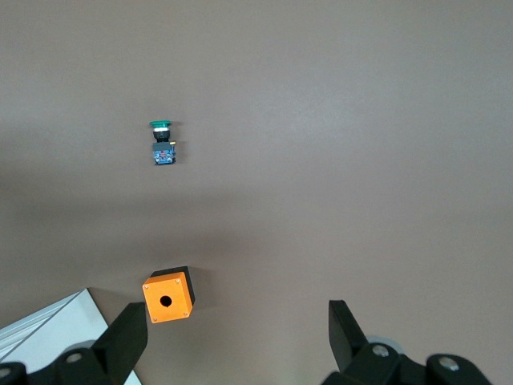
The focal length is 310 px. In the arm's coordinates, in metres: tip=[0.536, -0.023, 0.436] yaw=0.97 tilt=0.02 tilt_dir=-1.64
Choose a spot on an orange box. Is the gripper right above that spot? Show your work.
Orange box: pixel (168, 292)
Spot straight below the gripper: (255, 195)
Gap right in the image ≈ -0.161 m
Gap up in the image ≈ -0.168 m
Image right, in the arm's axes = (cos(yaw), sin(yaw)) = (cos(0.97), sin(0.97)) = (0.565, 0.825)
Image up, in the arm's axes = (-sin(yaw), cos(yaw)) = (-0.825, 0.565)
Move = gap right * image right + gap up * image up = -0.161 * (0.565, 0.825) + (-0.168) * (-0.825, 0.565) = (0.048, -0.228) m
New position = tip + move = (0.536, -0.023) + (0.048, -0.228) = (0.584, -0.251) m
Length of the move = sqrt(0.048^2 + (-0.228)^2) = 0.233 m
Lined up (within 0.02 m)? 0.233 >= 0.02, so no
